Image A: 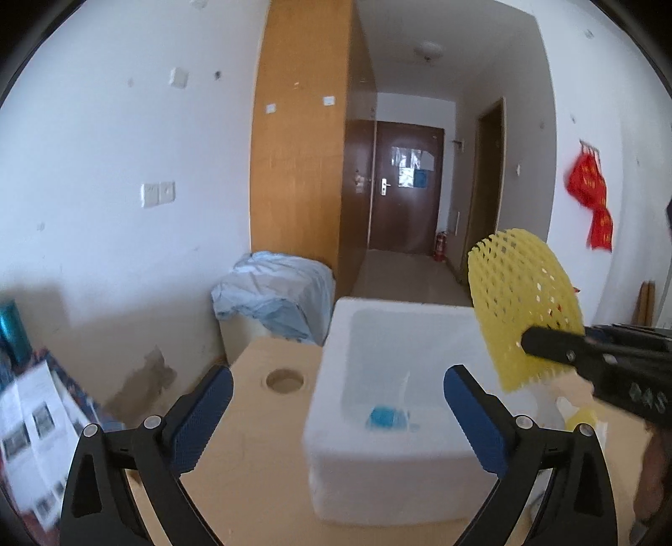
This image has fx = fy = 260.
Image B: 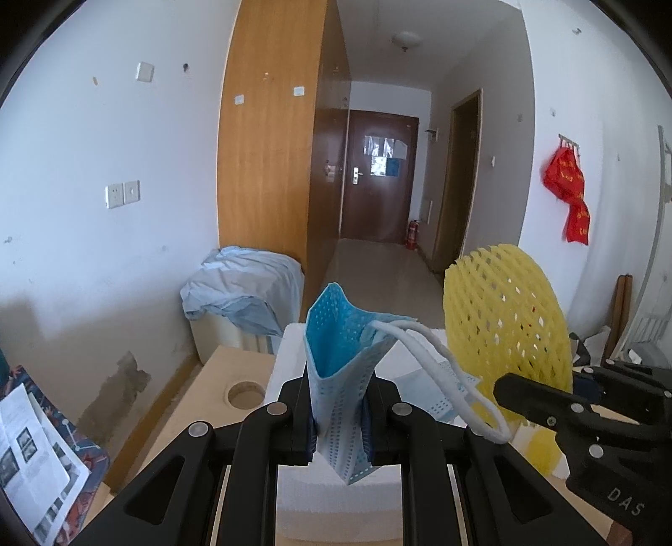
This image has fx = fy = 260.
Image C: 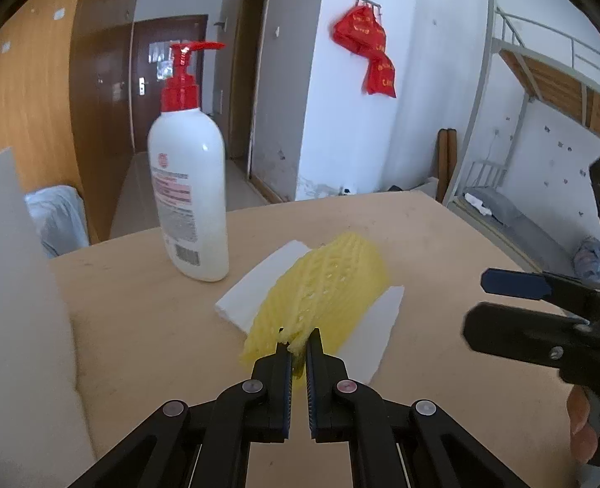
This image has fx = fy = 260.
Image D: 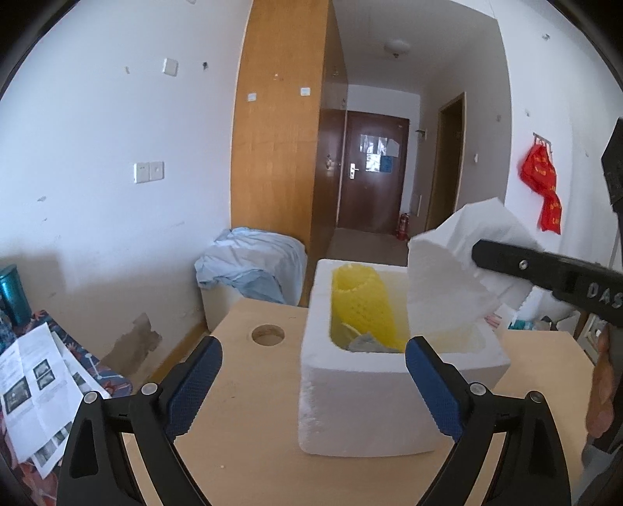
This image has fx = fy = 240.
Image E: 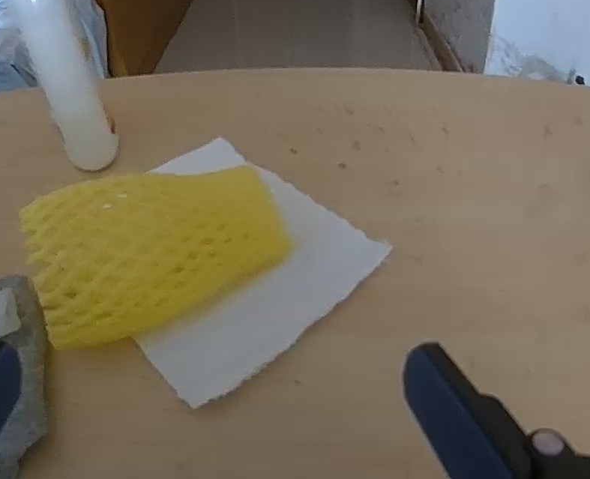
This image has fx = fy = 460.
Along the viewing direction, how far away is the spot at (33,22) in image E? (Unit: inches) It's 7.3 in away.
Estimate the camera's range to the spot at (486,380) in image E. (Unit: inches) Close to 7.0 in.
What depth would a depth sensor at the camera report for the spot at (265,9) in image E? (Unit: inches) 87.7 in or so.
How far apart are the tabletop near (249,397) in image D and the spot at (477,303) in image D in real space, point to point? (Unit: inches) About 11.2 in, straight-line.
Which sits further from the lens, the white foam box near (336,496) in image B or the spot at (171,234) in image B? My answer is the spot at (171,234) in image B.
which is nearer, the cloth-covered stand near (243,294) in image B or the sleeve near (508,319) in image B The sleeve is closer.
